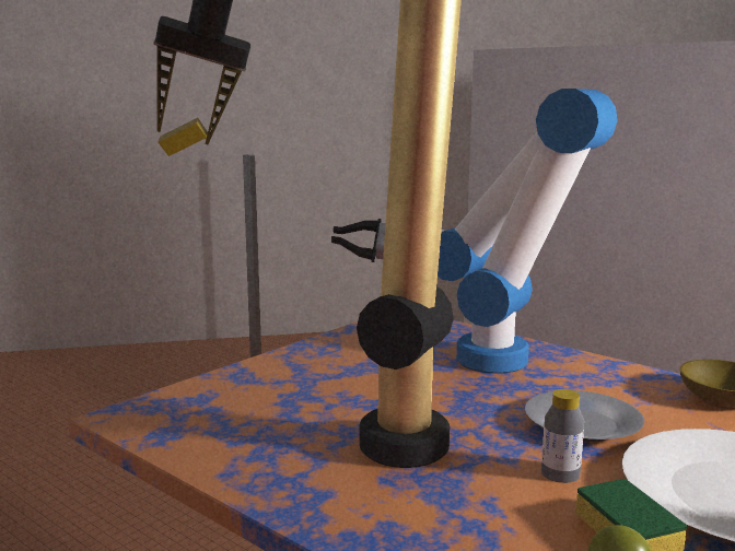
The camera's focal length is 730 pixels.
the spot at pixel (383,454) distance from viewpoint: 869 mm
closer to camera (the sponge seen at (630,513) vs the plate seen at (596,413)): the sponge
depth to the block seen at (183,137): 972 mm
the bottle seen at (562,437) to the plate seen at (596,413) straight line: 210 mm
